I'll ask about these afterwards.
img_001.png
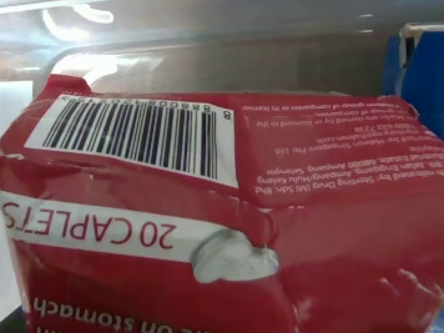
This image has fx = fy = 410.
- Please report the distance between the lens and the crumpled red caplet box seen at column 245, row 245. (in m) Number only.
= 0.054
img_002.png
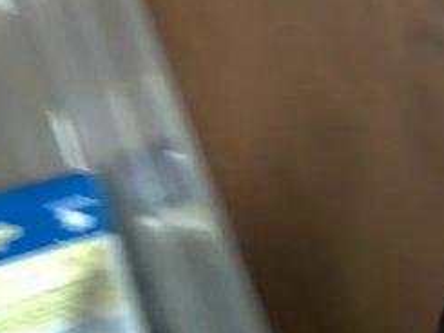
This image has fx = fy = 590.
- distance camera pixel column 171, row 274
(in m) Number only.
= 0.235
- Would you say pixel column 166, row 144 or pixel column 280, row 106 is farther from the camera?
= pixel column 280, row 106
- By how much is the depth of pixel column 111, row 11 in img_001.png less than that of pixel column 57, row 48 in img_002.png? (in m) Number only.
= 0.144
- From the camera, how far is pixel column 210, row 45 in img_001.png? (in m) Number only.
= 0.129
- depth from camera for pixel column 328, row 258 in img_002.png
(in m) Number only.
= 0.340
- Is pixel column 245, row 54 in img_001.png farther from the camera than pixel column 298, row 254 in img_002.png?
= no
